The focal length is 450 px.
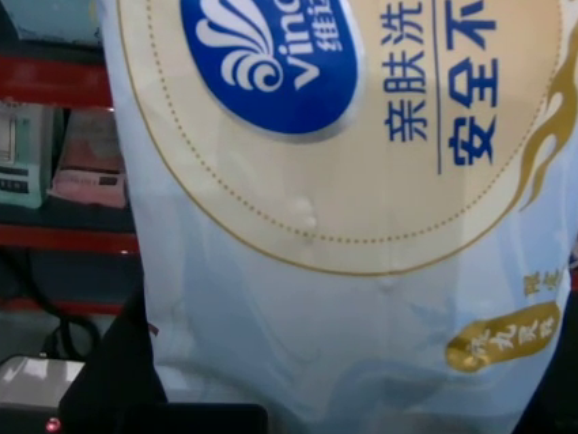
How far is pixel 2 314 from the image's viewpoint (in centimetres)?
106.7

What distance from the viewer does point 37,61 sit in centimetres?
34.1

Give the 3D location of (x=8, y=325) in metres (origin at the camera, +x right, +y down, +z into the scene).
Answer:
(-0.670, 0.260, 1.061)

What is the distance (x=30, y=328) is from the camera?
106.2cm

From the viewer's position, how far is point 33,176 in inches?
27.51

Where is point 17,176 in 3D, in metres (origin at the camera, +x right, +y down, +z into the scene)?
(-0.427, -0.064, 0.696)

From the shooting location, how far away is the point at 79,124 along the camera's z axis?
750mm

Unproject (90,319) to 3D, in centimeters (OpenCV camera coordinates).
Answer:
(-49.3, 25.4, 110.3)

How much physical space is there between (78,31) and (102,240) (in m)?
0.486

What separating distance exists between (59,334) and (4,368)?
129 mm

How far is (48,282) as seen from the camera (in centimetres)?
104.2

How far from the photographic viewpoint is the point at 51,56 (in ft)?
1.114

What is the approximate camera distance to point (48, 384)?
926 mm

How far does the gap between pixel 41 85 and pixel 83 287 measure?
803 millimetres

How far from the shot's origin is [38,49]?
0.341 metres
